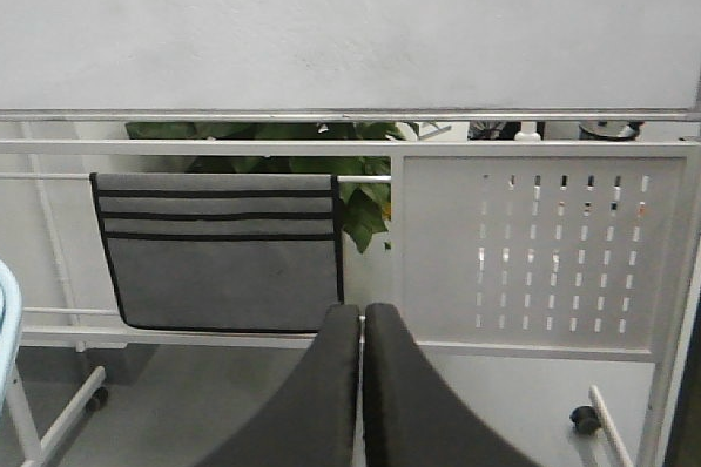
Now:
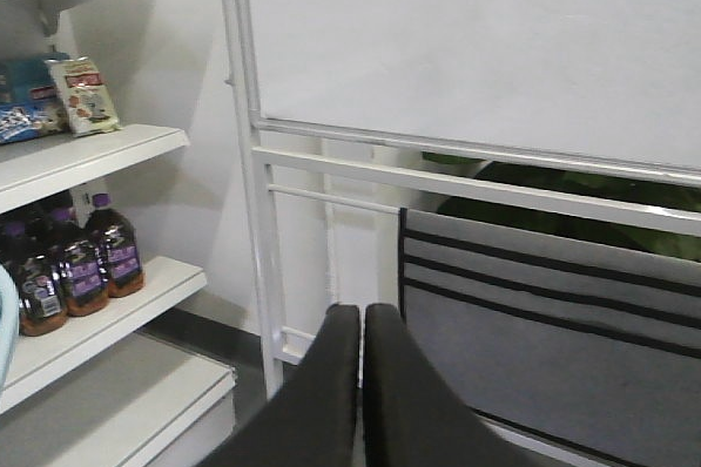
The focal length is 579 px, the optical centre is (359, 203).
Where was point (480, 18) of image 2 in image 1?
[121, 13]
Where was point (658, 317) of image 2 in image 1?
[288, 218]
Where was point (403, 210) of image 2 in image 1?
[93, 175]
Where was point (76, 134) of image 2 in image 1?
out of view
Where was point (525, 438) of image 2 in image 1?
[225, 337]
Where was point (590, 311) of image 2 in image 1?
[246, 224]
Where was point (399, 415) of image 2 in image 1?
on the gripper
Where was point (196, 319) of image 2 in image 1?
out of view
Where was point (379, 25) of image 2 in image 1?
[41, 21]
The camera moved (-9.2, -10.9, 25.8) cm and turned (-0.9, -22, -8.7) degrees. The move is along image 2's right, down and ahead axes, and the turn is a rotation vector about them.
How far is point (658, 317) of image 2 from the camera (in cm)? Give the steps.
Same point in image 1: (288, 218)
Lens distortion: small
Corrected for the turn = (288, 218) rotated by (0.9, 22, 8.7) degrees = (513, 215)
Parallax in x = 513 - 658 = -145 px
Pixels from centre = 513 - 359 = 154 px
Depth = (focal length × move right - pixels from centre × move ahead) / parallax = (579 × (-9.2) - 154 × 25.8) / (-145) = (-5326.8 - 3973.2) / (-145) = -9300 / (-145) = 64.1 cm
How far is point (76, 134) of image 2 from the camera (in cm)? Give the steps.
Same point in image 1: out of view, so can't triangulate
Estimated depth ≈ 111.3 cm
